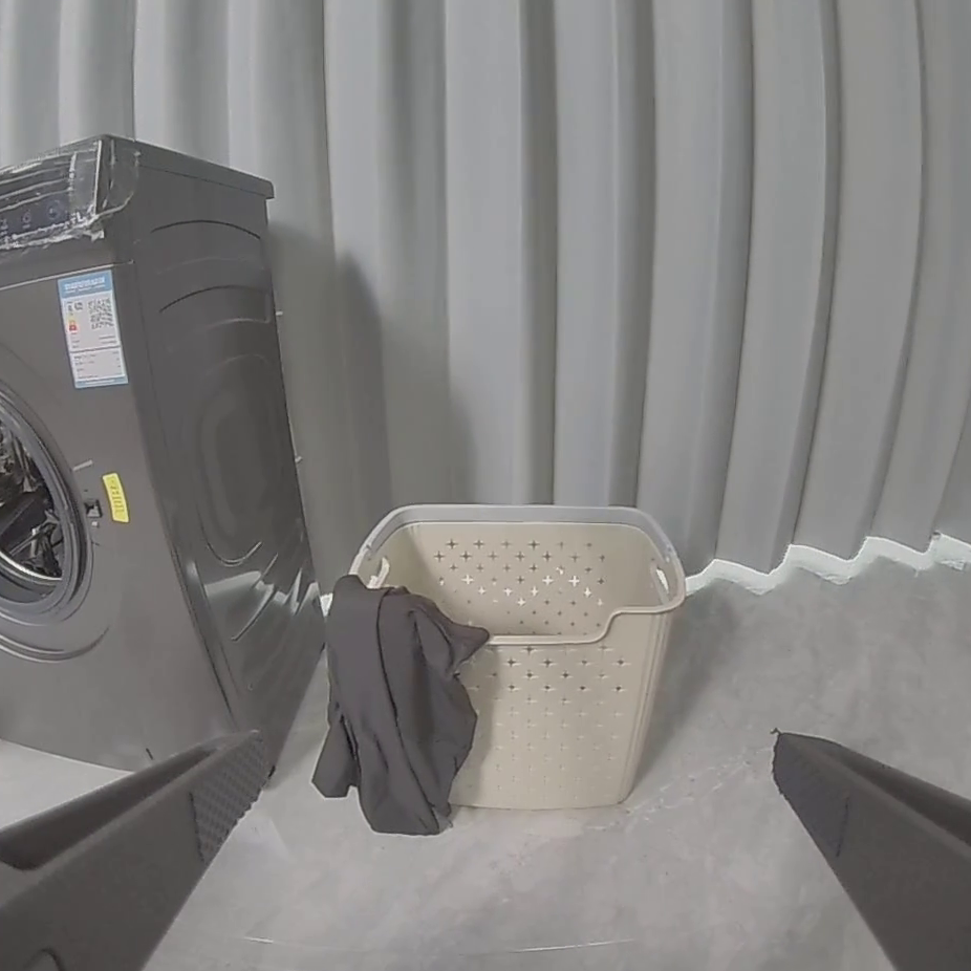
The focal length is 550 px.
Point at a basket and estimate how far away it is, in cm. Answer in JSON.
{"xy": [538, 649], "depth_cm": 57.8}
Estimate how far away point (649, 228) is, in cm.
97.9
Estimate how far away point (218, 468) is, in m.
0.641
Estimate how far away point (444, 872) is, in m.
0.595
